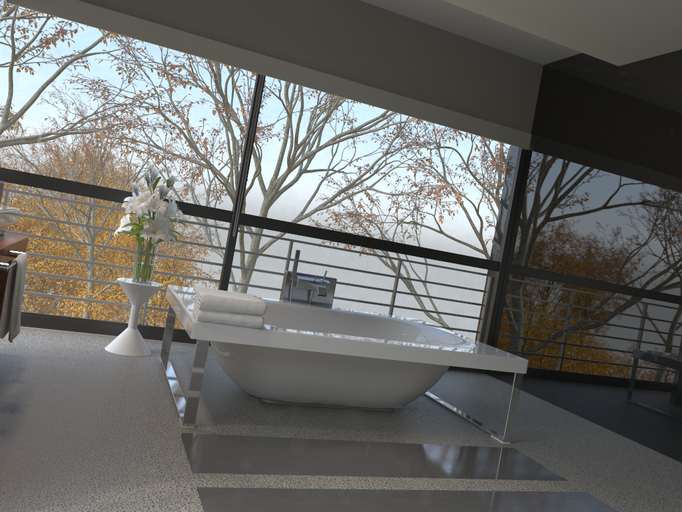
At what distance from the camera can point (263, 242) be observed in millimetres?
6340

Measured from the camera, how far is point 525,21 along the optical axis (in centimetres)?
423

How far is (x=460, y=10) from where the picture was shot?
4753 mm

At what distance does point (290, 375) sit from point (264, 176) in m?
3.54

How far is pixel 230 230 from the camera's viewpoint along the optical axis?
15.3 ft

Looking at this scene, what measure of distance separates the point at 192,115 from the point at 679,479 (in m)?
5.36

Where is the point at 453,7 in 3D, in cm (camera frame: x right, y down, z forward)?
(90, -194, 472)

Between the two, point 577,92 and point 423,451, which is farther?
point 577,92

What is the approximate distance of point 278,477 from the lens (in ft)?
7.86

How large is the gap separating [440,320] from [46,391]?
18.2m

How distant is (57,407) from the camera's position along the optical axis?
2.73 metres

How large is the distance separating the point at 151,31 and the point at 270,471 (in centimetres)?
333

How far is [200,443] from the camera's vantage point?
2.62m

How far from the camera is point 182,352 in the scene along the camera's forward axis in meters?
4.30

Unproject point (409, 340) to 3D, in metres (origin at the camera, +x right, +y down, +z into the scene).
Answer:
(0.50, 0.65, 4.25)

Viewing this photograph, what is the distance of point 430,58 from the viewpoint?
5.19 m

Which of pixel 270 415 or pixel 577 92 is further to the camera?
pixel 577 92

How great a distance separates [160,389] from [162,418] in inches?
18.8

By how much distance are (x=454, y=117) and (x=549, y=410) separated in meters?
2.61

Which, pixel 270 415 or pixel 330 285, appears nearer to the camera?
pixel 270 415

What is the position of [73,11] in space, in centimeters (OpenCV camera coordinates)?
(-187, -167, 413)

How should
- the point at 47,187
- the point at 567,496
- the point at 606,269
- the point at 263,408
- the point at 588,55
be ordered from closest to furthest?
1. the point at 567,496
2. the point at 263,408
3. the point at 47,187
4. the point at 606,269
5. the point at 588,55

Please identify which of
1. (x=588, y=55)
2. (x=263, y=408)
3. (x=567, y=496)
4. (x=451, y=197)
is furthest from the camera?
(x=451, y=197)
